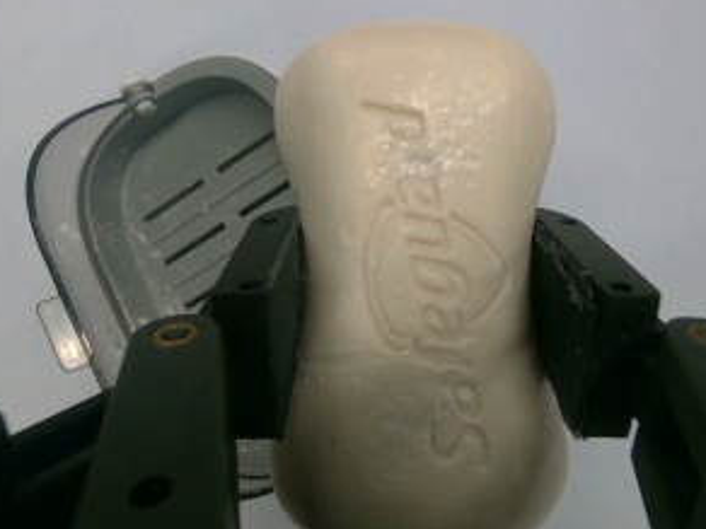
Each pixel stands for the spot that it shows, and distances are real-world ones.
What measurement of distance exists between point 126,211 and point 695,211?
0.206 m

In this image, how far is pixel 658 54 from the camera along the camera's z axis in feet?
0.660

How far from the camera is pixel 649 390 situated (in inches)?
2.91

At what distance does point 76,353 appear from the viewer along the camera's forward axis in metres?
0.133

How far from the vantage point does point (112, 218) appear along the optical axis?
17.3 centimetres

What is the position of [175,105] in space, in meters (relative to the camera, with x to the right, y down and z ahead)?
(-0.055, -0.049, 0.165)

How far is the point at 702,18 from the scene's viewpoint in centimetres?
20.2

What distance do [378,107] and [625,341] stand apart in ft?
0.177

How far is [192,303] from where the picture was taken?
0.562ft

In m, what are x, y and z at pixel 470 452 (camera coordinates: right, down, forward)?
(0.020, 0.032, 0.087)

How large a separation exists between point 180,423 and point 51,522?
0.024 metres

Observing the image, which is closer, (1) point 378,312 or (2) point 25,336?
(1) point 378,312

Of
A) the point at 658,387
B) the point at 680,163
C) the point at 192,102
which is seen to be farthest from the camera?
the point at 680,163

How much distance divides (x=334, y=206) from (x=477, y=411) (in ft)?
0.140

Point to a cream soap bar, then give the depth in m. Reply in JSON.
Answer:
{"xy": [424, 288], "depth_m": 0.090}

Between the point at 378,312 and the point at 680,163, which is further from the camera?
the point at 680,163

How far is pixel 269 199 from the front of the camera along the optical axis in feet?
0.535

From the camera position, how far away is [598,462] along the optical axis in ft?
0.602
